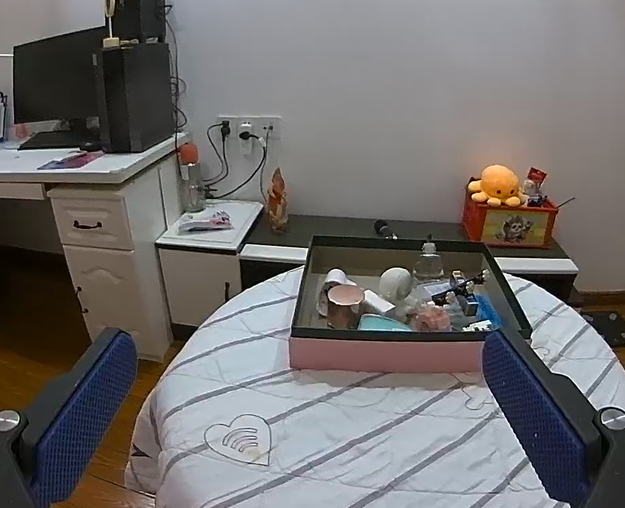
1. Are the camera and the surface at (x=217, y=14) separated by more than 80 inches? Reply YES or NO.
NO
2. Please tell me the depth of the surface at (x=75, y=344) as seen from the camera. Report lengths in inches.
58.6 inches
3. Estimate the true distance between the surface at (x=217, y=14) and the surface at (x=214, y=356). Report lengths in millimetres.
1359 millimetres
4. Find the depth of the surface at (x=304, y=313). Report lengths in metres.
0.544 metres
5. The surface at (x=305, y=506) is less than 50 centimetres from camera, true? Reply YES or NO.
YES
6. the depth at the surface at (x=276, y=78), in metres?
1.449 metres
